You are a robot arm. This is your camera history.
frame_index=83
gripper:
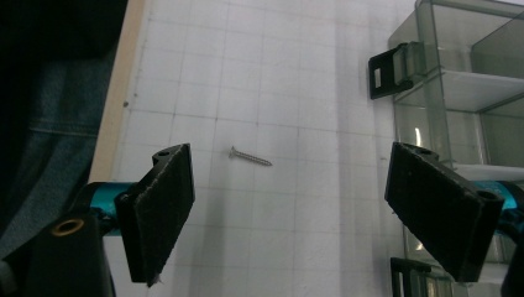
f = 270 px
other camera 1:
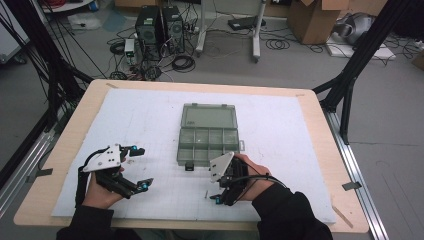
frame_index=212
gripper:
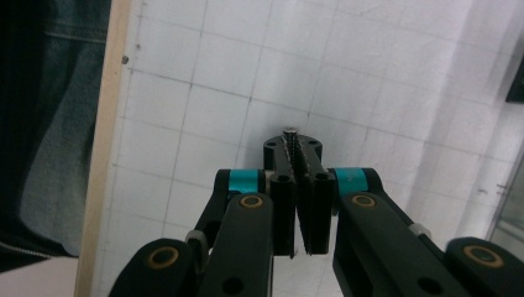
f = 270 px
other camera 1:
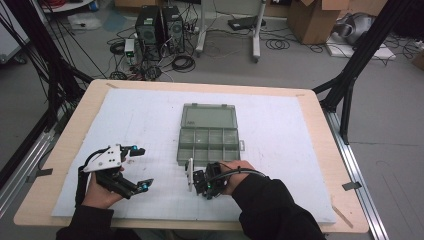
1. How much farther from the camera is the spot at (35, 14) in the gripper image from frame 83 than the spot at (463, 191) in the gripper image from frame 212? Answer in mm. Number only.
115
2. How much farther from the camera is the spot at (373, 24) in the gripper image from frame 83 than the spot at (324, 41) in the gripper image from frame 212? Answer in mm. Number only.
86
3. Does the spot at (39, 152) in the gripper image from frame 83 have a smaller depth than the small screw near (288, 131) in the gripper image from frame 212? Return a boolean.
False
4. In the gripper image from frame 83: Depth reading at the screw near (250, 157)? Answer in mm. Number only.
148
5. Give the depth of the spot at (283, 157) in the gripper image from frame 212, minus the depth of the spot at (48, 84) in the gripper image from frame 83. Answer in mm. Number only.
-176
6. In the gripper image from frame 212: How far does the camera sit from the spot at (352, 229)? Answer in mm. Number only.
57
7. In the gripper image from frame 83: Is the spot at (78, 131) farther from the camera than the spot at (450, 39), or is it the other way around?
spot at (78, 131)
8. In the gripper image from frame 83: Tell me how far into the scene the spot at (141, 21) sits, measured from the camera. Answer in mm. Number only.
161
